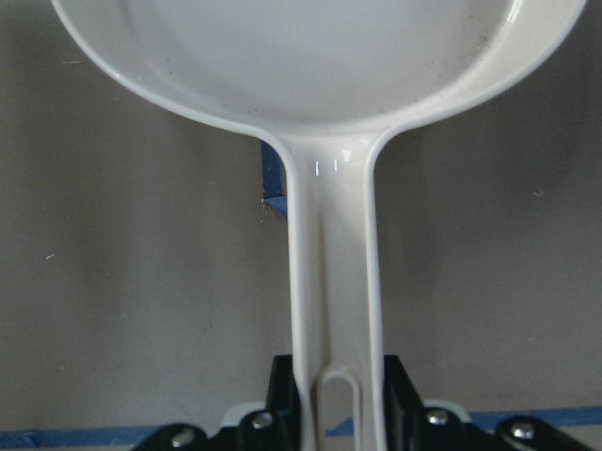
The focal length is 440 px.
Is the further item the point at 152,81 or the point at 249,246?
the point at 249,246

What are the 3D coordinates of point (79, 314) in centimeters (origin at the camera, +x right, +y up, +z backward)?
(-12.3, -4.9, -24.0)

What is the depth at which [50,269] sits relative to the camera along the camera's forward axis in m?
0.239

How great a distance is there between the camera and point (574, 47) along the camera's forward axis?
22.4 cm

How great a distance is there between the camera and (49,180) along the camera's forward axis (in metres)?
0.237

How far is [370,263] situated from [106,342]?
0.163 meters

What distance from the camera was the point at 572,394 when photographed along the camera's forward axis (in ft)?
0.765

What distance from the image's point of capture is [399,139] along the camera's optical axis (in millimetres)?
230

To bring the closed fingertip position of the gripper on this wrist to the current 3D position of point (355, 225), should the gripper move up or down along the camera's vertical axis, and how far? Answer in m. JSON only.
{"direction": "up", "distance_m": 0.058}

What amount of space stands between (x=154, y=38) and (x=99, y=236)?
10.8 cm

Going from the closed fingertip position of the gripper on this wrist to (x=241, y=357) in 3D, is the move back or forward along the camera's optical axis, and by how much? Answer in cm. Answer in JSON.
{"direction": "forward", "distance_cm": 7.8}

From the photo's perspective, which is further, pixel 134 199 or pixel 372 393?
pixel 134 199

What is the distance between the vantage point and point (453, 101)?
0.192 m

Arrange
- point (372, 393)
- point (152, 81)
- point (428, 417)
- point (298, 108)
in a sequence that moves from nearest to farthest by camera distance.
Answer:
point (428, 417) < point (372, 393) < point (152, 81) < point (298, 108)

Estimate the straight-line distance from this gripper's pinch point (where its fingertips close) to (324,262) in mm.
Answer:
44

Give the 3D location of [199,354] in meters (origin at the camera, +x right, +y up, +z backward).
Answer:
(-0.056, -0.071, -0.239)

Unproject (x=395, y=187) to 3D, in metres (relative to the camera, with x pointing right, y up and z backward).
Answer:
(0.049, 0.020, -0.231)

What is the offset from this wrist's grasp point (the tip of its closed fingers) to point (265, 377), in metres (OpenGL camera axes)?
(-0.032, -0.025, -0.078)

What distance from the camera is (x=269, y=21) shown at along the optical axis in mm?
230

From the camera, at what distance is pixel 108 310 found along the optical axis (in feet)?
0.784

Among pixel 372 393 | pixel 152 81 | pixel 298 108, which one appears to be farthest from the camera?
pixel 298 108

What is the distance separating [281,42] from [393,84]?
63mm

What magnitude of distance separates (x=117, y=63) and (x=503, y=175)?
0.194 metres

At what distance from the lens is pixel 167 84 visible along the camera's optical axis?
8.62 inches

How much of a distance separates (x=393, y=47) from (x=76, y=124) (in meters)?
0.173

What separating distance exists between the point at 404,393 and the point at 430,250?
11.6 centimetres

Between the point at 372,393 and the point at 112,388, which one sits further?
the point at 112,388
